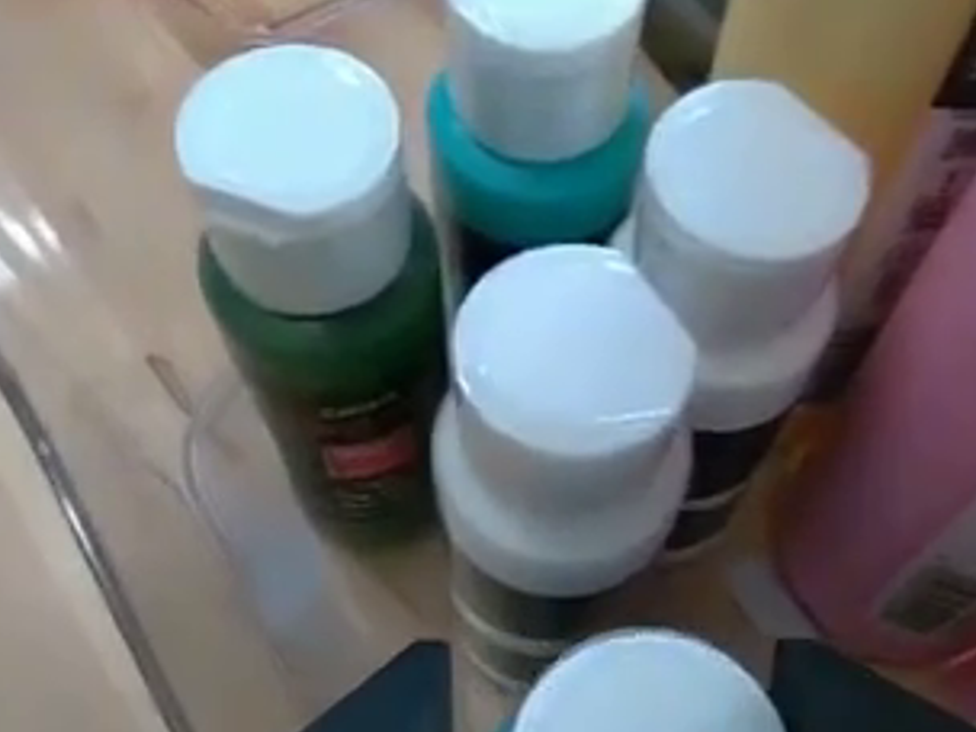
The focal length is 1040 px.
- Edge to edge, how wide is the white cap at (290,113), in cm? Return JSON.
- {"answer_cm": 2.4}
- Give the 3D distance separating the yellow bottle at (897,14) and the white cap at (290,113). Report lengths in cm. Return JSON.
- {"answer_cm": 7.1}
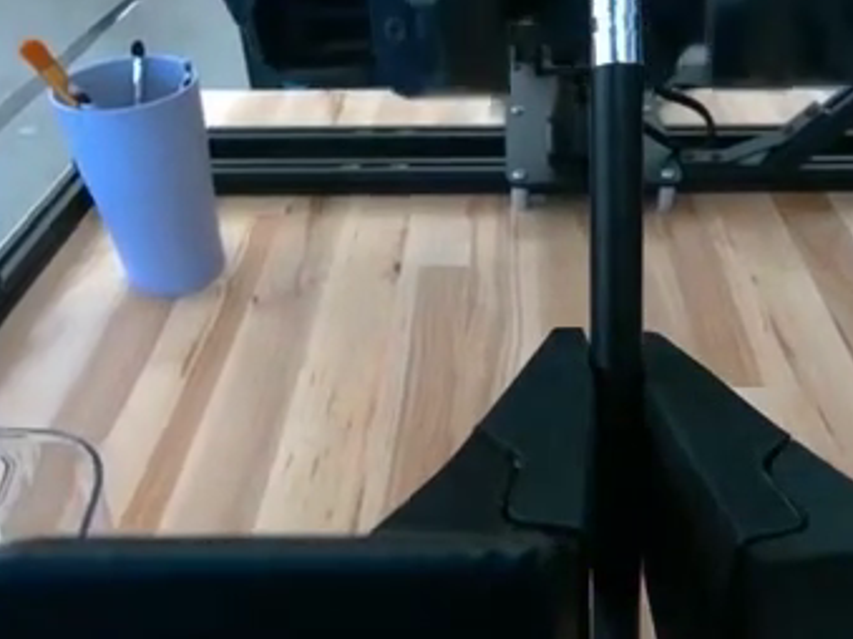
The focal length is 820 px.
- Edge to edge, how wide is the cup at (137,139), in cm? Return JSON.
- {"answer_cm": 6.6}
